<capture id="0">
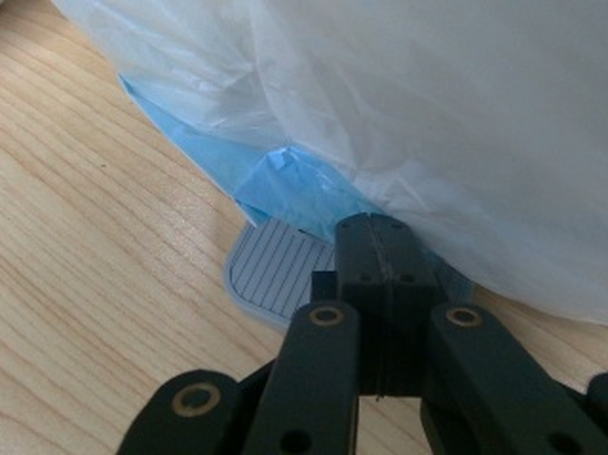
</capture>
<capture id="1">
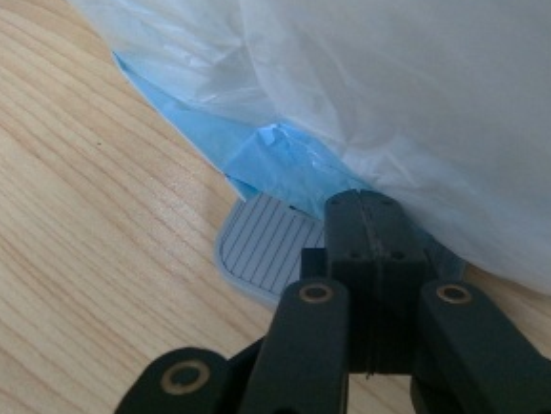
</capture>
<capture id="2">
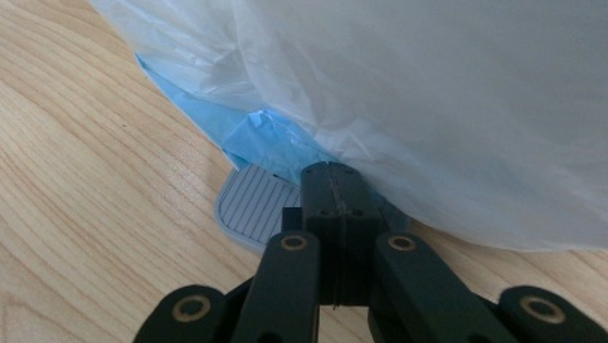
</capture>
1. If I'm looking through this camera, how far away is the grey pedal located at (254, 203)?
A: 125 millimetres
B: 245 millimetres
A
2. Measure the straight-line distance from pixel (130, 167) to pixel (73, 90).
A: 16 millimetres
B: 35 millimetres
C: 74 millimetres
C
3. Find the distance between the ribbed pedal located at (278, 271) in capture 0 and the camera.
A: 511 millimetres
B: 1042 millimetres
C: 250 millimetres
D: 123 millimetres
D
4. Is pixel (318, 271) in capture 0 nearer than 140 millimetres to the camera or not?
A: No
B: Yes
B
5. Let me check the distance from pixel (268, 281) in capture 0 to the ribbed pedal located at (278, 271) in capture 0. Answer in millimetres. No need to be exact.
5 millimetres.
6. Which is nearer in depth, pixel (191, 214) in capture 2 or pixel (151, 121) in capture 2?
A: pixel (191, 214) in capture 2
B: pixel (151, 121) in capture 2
A
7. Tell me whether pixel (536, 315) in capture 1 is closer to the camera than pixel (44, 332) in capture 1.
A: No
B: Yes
B
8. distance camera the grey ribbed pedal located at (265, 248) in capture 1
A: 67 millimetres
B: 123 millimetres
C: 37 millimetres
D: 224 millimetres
B
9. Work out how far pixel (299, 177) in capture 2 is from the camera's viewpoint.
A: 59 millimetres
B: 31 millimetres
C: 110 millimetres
C
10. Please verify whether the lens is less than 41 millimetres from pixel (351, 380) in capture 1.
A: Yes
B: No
B
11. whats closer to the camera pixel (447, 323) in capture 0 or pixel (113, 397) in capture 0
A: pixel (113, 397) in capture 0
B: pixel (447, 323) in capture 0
B
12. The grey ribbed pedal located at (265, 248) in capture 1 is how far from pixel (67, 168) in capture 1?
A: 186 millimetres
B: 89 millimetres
B
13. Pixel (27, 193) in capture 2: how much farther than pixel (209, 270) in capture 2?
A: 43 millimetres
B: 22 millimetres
B
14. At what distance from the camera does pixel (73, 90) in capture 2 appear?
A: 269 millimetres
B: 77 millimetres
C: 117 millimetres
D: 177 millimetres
D
